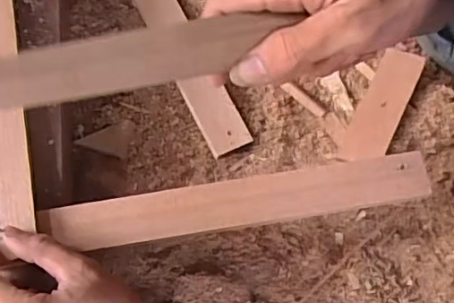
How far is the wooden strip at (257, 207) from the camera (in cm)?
41.6
